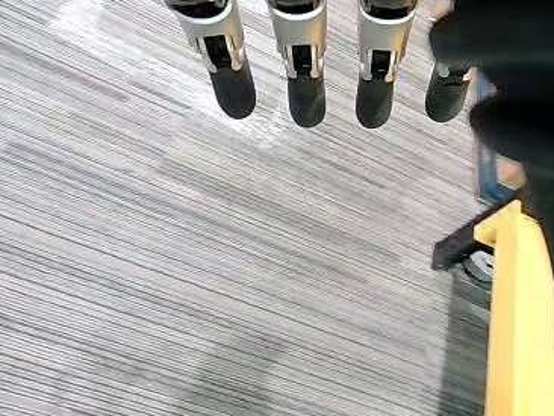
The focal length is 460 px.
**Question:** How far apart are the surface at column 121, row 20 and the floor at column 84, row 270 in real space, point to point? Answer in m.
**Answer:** 0.399 metres

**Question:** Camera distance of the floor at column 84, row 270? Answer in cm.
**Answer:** 57.9 centimetres

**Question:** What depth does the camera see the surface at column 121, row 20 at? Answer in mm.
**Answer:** 747 millimetres

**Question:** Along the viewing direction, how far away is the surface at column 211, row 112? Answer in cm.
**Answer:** 71.9 centimetres

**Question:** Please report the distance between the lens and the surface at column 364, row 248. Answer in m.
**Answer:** 0.688 metres

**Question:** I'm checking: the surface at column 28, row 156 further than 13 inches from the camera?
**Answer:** yes

